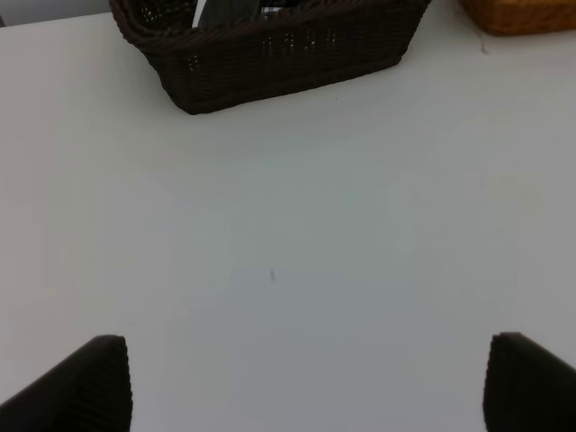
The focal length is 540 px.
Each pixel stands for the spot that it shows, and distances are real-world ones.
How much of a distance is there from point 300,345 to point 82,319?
153mm

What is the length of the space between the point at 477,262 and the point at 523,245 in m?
0.041

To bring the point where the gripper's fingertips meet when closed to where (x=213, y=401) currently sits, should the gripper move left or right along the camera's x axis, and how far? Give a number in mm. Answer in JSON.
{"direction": "left", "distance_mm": 54}

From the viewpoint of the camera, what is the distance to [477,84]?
1.720ft

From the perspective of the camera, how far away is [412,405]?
35.0cm

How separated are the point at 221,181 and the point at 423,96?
20.9 centimetres

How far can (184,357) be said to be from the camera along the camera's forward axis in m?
0.369

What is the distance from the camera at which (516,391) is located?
107 millimetres

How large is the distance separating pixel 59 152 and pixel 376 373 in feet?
1.058

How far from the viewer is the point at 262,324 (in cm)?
38.2

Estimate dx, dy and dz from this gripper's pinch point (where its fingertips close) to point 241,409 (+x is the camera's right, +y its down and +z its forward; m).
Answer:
(-0.036, 0.091, 0.225)

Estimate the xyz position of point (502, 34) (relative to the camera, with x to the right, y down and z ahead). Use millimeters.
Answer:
(214, -189, 563)

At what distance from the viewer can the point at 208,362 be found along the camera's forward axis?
36.7 cm

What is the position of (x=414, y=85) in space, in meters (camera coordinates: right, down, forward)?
(0.116, -0.129, 0.524)

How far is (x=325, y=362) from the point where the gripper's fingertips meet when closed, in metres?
0.252

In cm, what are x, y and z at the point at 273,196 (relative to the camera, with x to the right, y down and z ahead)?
(-1.6, -1.9, 44.8)

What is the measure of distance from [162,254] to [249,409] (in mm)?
136

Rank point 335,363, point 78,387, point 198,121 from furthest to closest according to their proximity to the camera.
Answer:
point 198,121, point 335,363, point 78,387

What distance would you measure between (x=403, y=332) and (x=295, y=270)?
0.293 feet

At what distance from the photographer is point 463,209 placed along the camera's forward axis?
43.9 cm

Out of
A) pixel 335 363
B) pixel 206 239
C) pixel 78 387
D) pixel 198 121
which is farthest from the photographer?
pixel 198 121

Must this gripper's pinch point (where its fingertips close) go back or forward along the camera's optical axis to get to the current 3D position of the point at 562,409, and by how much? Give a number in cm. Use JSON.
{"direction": "back", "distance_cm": 3.3}

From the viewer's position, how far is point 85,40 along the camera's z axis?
0.563m

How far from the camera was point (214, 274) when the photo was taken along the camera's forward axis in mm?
406

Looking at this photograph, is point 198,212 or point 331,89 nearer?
point 198,212

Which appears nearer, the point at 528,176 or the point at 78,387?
the point at 78,387

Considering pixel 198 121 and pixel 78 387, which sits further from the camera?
pixel 198 121
